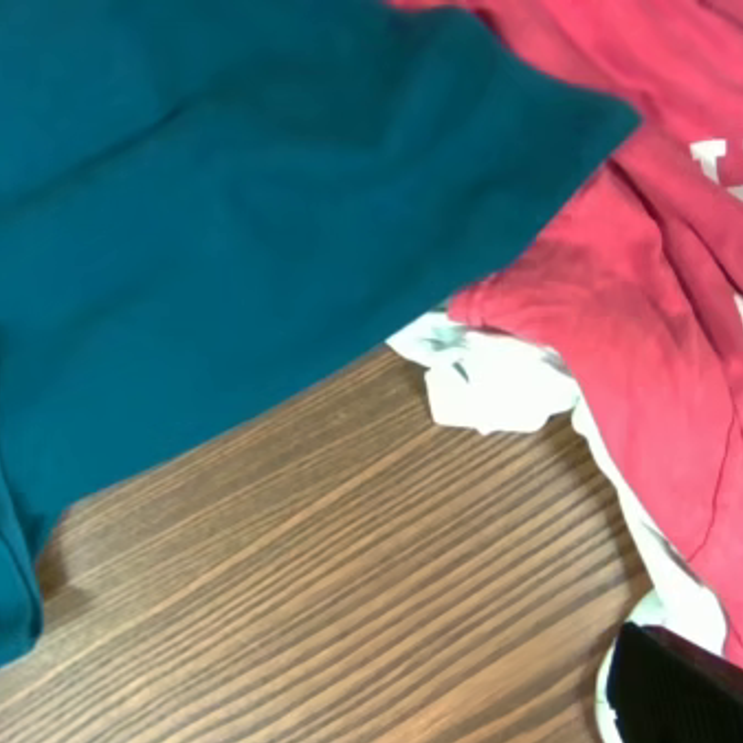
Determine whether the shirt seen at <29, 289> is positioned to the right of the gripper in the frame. No
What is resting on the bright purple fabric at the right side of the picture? The fabric there is red, not purple.
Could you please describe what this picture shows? The picture shows a teal fabric item, a red fabric item with white markings, and some white material on a wooden surface with visible grain, with a dark object in the lower right corner.
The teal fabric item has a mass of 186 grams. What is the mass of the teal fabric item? The teal fabric item has a mass of 186 grams.
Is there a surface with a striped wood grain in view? Yes, there is.
